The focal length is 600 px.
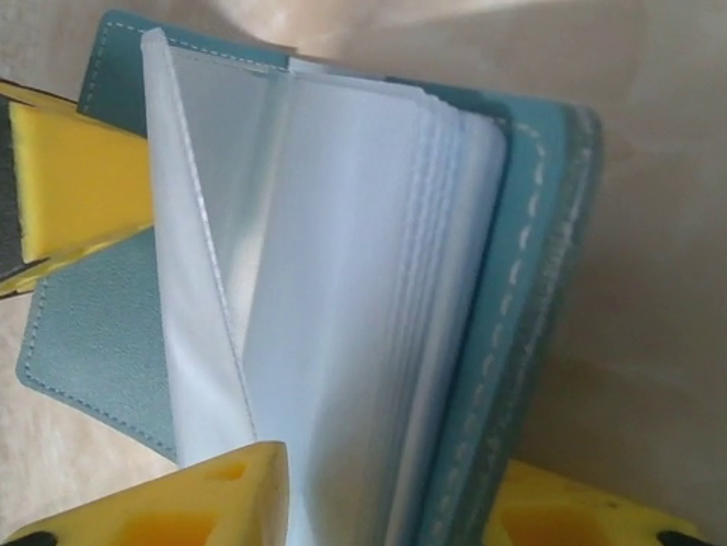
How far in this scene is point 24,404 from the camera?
28.7cm

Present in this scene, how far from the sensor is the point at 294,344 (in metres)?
0.096

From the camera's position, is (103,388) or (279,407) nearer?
(279,407)

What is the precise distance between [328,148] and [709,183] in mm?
51

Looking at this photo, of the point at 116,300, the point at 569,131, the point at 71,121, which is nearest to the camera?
the point at 569,131

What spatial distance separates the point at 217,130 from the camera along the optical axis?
11.3 centimetres

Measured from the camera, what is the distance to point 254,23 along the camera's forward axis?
0.140m

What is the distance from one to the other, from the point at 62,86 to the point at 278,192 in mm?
191

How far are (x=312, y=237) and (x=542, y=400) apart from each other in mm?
42

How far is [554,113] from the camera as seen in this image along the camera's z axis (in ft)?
0.198

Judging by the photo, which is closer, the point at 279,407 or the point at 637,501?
the point at 637,501

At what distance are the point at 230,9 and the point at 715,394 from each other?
13.5 cm

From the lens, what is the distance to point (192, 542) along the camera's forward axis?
0.236 feet

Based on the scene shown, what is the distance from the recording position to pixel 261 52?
0.435ft

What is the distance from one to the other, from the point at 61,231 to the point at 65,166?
14 mm

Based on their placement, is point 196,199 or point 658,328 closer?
point 658,328

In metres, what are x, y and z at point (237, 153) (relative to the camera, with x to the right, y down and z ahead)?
(-0.024, -0.023, 0.110)

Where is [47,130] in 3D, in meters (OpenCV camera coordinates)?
(-0.068, -0.031, 0.125)

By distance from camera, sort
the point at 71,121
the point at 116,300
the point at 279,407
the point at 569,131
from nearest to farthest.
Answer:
the point at 569,131, the point at 279,407, the point at 71,121, the point at 116,300

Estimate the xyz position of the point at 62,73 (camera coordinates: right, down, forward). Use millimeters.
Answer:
(-127, -84, 243)

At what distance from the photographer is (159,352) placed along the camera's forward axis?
0.147 meters

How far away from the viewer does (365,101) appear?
8.2 cm

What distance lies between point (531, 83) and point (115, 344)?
0.119 meters
